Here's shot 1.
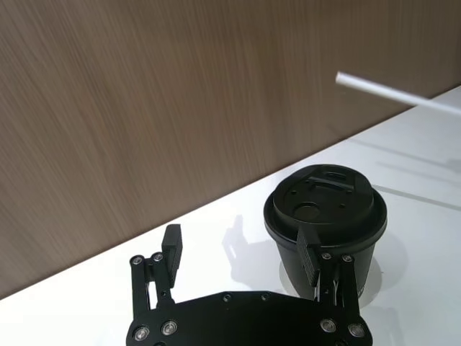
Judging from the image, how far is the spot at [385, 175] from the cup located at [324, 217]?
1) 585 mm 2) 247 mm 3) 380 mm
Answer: 2
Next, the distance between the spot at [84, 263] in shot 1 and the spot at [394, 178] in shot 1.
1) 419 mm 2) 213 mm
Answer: 1
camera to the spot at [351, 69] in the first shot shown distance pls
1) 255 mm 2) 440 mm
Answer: 2
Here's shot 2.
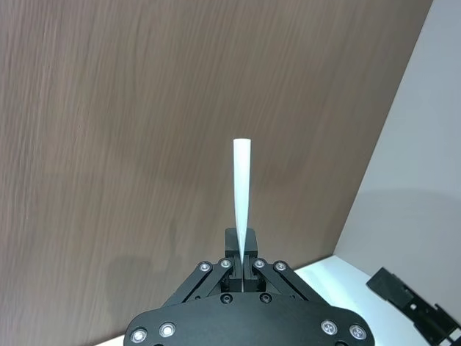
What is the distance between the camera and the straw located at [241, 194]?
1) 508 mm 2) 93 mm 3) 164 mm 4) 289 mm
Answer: 3
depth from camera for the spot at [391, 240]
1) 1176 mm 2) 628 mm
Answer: 2
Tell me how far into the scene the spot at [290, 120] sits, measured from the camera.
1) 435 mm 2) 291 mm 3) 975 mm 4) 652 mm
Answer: 1
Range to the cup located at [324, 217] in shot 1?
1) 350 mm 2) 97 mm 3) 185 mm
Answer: 3
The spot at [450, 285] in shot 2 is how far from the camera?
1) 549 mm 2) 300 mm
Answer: 1
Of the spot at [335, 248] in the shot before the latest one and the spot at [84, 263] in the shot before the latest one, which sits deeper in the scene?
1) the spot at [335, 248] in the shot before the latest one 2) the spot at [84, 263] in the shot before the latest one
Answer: 2
